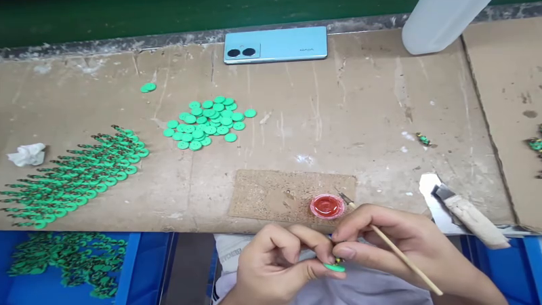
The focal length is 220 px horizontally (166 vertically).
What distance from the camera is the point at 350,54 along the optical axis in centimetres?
35.8

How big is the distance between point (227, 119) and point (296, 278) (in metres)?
0.28

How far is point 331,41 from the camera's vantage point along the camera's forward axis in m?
0.37

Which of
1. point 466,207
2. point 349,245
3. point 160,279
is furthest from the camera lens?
point 160,279

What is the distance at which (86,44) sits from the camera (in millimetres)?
424

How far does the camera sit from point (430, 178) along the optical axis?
0.27 m

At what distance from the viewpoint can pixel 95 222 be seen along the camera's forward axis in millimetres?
300

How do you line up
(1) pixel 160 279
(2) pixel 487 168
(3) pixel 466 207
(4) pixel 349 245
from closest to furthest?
(4) pixel 349 245 → (3) pixel 466 207 → (2) pixel 487 168 → (1) pixel 160 279

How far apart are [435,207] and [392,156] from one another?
100mm

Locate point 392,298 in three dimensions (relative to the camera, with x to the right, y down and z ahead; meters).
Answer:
(0.175, 0.276, 0.271)

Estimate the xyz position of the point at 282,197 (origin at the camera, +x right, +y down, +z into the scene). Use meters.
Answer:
(0.015, 0.080, 0.279)

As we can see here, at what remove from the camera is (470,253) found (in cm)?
42.0

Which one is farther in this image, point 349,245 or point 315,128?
point 315,128

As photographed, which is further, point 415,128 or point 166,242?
point 166,242

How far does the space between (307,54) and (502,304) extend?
0.44m

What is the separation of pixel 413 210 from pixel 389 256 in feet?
0.46

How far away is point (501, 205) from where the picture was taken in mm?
250

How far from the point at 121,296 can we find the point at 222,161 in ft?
1.23

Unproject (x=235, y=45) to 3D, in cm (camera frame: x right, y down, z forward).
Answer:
(-5.6, -22.3, 37.8)

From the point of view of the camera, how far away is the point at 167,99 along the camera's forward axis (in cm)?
36.3

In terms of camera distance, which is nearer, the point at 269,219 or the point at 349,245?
the point at 349,245

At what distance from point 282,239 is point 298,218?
4.30 inches

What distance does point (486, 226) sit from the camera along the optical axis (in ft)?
0.76
